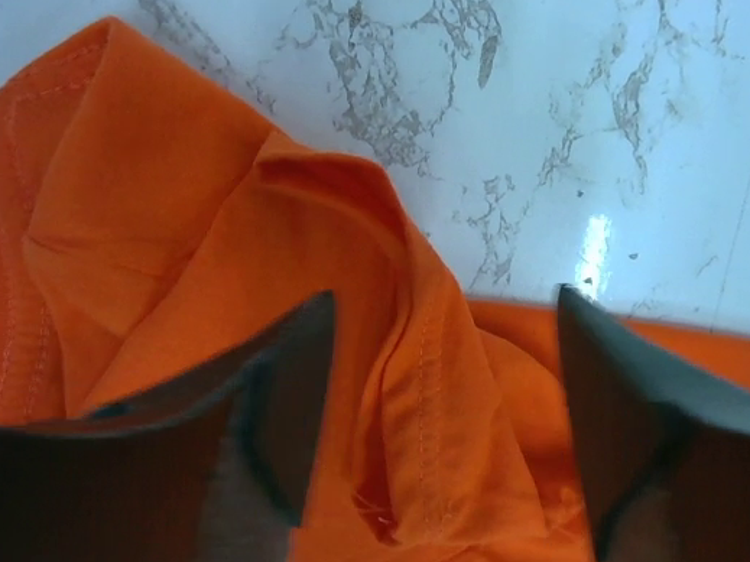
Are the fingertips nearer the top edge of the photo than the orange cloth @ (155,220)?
No.

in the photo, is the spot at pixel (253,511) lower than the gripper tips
Yes.

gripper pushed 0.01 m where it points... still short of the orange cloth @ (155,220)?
Yes

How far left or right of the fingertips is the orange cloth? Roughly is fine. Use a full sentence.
The arm's lateral step to align the jaws with the orange cloth is 0.08 m to the left.

